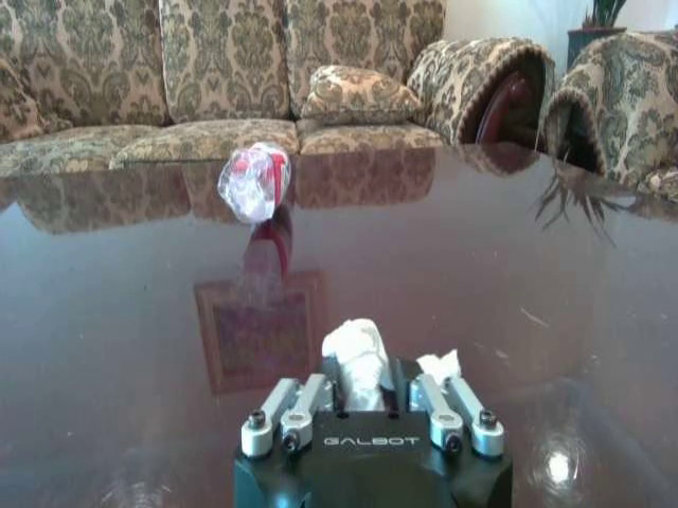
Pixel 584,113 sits 95.8 centimeters from the camera.
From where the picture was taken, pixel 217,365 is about 23.0 centimeters away.
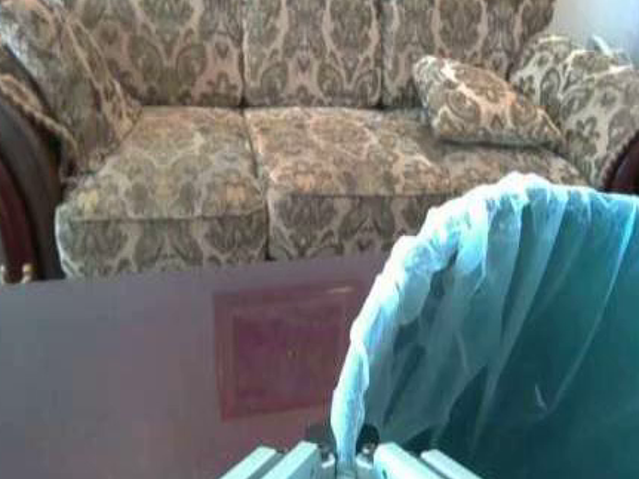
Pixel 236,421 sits 62.4 centimeters from the camera.
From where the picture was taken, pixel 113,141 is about 136.2 centimeters away.
